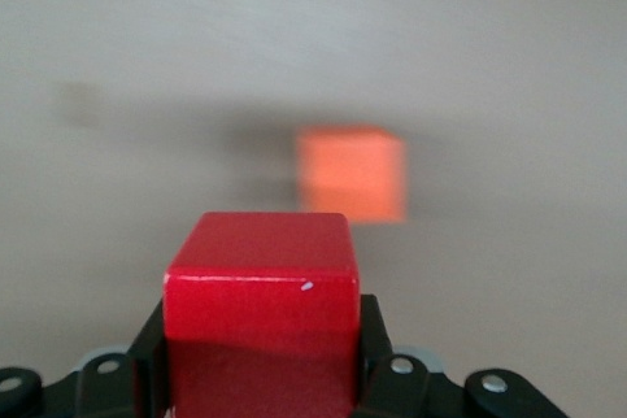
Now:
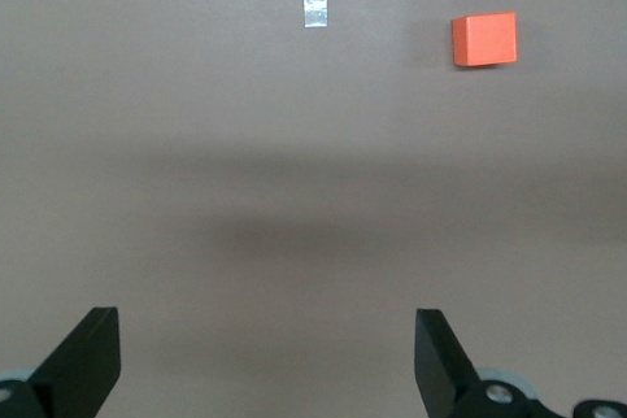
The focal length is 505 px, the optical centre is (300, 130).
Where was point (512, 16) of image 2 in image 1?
[398, 148]
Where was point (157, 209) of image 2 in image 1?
out of view
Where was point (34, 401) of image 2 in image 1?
on the gripper
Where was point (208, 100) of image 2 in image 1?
out of view
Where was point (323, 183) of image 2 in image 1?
hidden
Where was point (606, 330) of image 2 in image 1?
out of view
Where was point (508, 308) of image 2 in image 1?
out of view
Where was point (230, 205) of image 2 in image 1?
out of view
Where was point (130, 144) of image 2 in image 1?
out of view
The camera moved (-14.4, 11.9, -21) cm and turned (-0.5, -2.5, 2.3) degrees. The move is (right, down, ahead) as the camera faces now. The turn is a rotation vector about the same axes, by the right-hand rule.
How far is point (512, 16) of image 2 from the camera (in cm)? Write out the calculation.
In image 1: (398, 148)
Lens distortion: small
With the camera's turn undone = (398, 148) rotated by (0.5, 2.5, -2.3) degrees = (422, 139)
Parallax in y = 139 - 16 = 123 px
Pixels from centre = 139 - 130 = 9 px
Depth = (focal length · move down - pixels from centre · move ahead) / parallax = (505 · 11.9 - 9 · (-21)) / 123 = (6009.5 - (-189)) / 123 = 6198.5 / 123 = 50.4 cm
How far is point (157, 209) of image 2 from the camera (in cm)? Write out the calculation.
In image 1: out of view, so can't triangulate
Depth ≈ 57.4 cm
